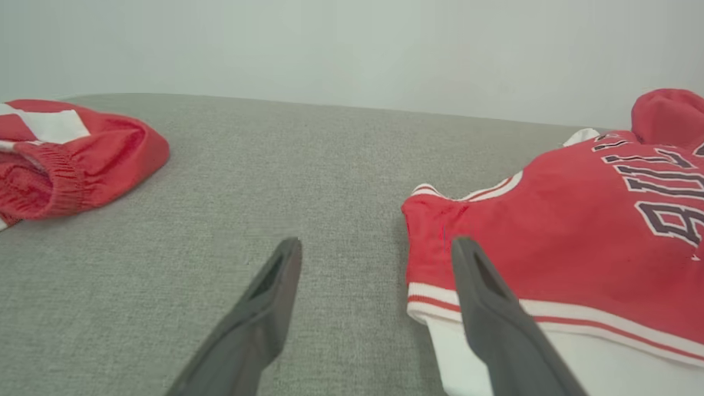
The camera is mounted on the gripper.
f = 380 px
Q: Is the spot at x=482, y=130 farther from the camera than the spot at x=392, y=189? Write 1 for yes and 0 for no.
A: 1
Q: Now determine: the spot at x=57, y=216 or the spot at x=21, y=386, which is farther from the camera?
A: It would be the spot at x=57, y=216.
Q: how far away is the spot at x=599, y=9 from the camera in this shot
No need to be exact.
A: Looks like 54 cm.
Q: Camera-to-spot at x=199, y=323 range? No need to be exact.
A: That's 18 cm.
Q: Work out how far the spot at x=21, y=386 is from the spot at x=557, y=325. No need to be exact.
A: Just about 24 cm.
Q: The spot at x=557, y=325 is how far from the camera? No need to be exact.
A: Roughly 16 cm.
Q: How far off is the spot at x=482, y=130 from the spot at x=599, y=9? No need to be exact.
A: Straight line: 34 cm.
